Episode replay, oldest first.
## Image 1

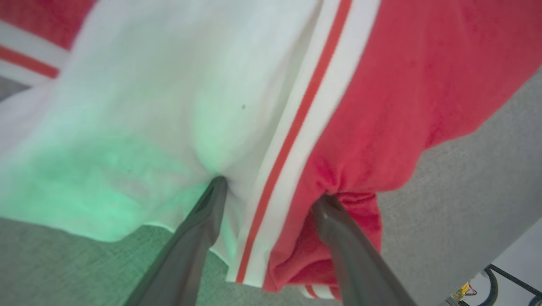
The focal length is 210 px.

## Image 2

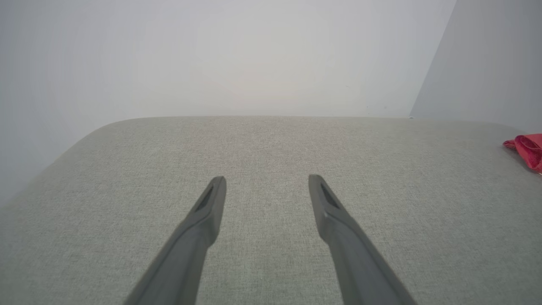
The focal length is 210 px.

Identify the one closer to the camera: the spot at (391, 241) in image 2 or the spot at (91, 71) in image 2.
The spot at (391, 241) in image 2.

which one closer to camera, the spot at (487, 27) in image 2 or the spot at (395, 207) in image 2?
The spot at (395, 207) in image 2.

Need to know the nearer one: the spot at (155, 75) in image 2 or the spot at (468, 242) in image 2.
The spot at (468, 242) in image 2.

